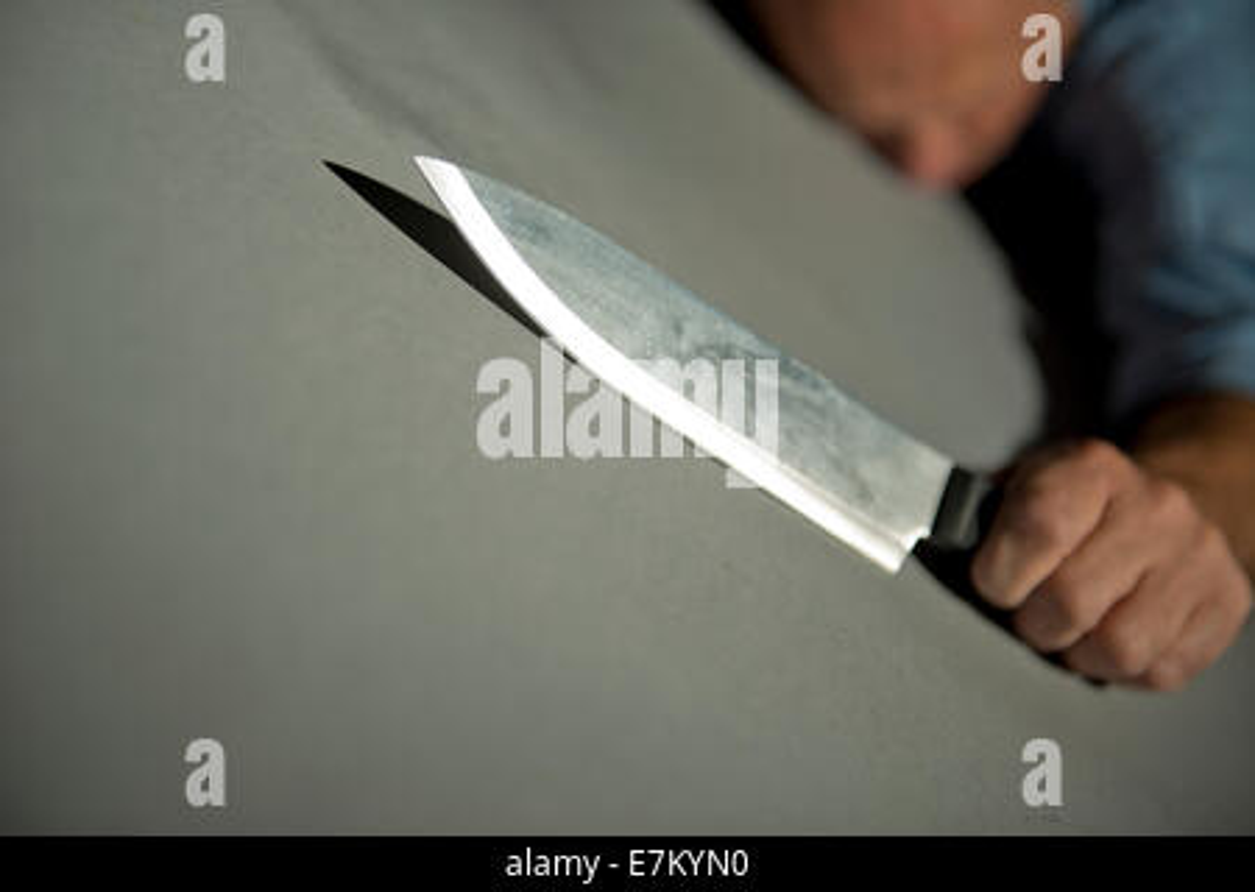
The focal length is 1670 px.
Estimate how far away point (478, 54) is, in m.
0.610
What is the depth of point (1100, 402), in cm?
69.2
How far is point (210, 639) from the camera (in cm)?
46.1
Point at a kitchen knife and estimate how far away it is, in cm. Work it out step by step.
Location: (684, 330)
Edges: (416, 157), (969, 547)
Span in the image = √((969 − 416)² + (547 − 157)²) = 677 px
Real span ≈ 21.0 cm
Distance from the camera = focal length × real span ÷ span in the image = 1670 × 21.0 ÷ 677 = 51.8 cm
